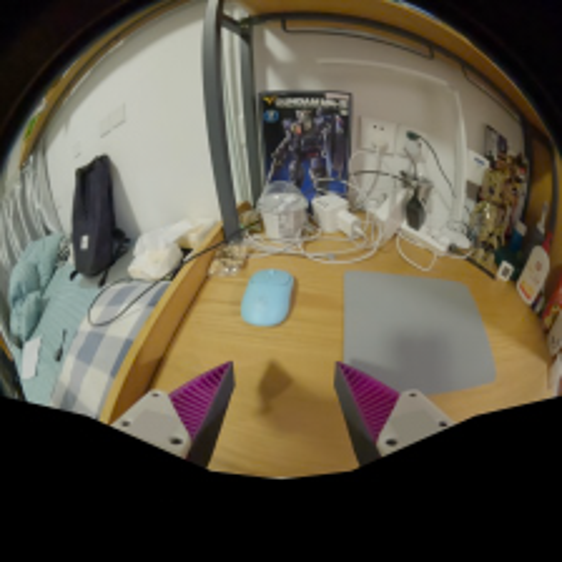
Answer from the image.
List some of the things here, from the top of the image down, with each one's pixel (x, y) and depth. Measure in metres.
1. Gundam model box: [304, 134], 0.379 m
2. white wall socket: [377, 134], 0.391 m
3. white wall socket: [417, 149], 0.379 m
4. clear plastic container: [282, 206], 0.377 m
5. white power adapter: [327, 209], 0.415 m
6. white power adapter: [347, 222], 0.406 m
7. white power strip: [437, 244], 0.365 m
8. white charging cable: [287, 247], 0.410 m
9. white plastic bag: [156, 252], 0.513 m
10. light blue computer mouse: [267, 299], 0.289 m
11. gray mouse pad: [407, 332], 0.261 m

